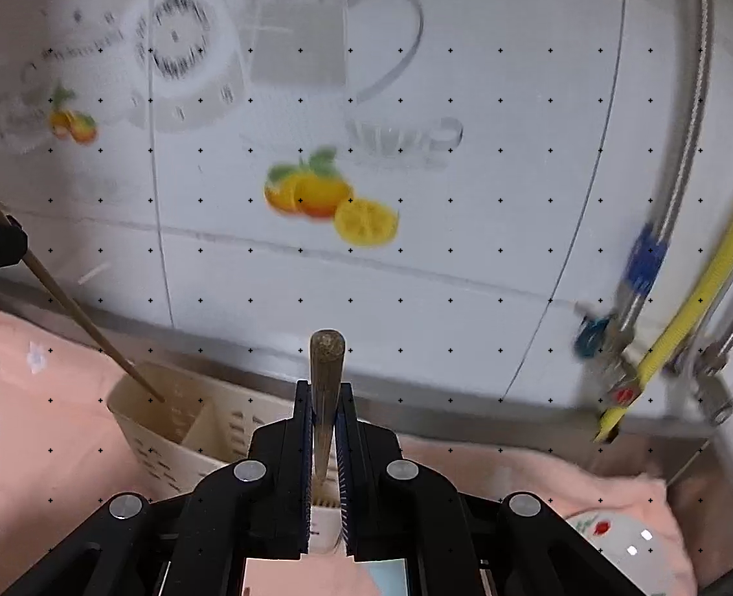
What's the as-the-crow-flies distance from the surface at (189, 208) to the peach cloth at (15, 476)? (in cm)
Around 35.3 cm.

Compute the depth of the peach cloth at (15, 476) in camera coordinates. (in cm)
Around 26.9 cm.

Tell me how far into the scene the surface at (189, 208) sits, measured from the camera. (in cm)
About 29.0 cm.

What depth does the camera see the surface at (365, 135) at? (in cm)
The camera is 24.6 cm from the surface at (365, 135).

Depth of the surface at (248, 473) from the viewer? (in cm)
That's 7.3 cm.

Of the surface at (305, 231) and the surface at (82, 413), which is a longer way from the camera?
The surface at (82, 413) is the farther one.

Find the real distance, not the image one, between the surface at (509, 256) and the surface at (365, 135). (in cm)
It's about 13.3 cm.

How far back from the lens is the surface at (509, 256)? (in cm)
Approximately 27.8 cm.

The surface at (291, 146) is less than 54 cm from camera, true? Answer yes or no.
Yes.

